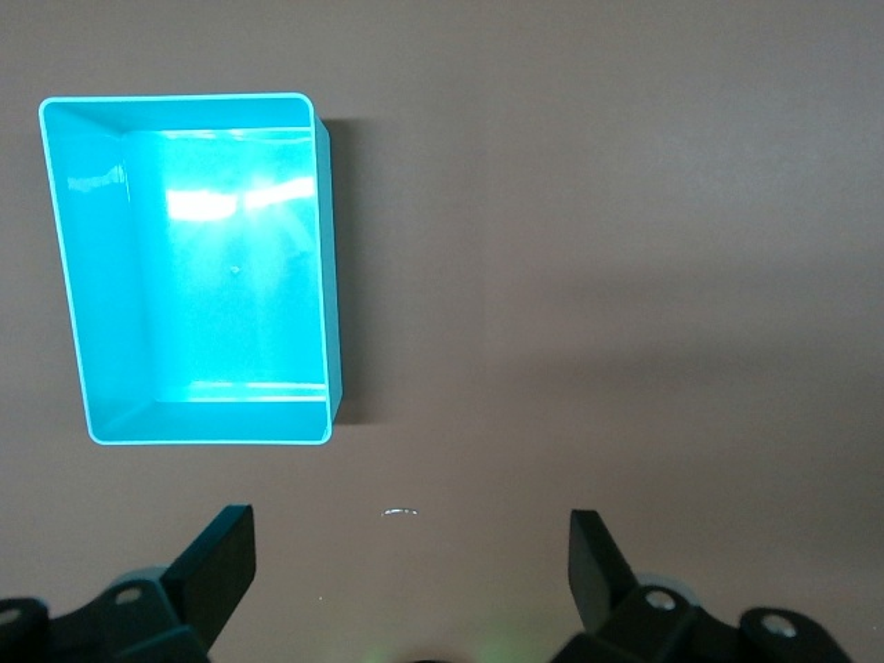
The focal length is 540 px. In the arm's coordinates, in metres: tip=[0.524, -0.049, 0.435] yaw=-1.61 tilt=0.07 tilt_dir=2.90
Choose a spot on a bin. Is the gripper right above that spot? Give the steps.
Bin: at (325, 276)
Where the gripper would land: (443, 330)
Offset right in the image ≈ -0.111 m
Offset up in the image ≈ 0.065 m
Image right, in the arm's axes = (cos(yaw), sin(yaw)) = (cos(-1.61), sin(-1.61)) = (-0.039, -0.999)
Image up, in the arm's axes = (-sin(yaw), cos(yaw)) = (0.999, -0.039)
Move = offset right × image right + offset up × image up = -0.111 × (-0.039, -0.999) + 0.065 × (0.999, -0.039) = (0.069, 0.108) m
Target = tip + move = (0.524, -0.049) + (0.069, 0.108) = (0.593, 0.059) m
Length of the move = √(0.069² + 0.108²) = 0.128 m
Lined up (within 0.02 m)? 0.128 ≥ 0.02, so no
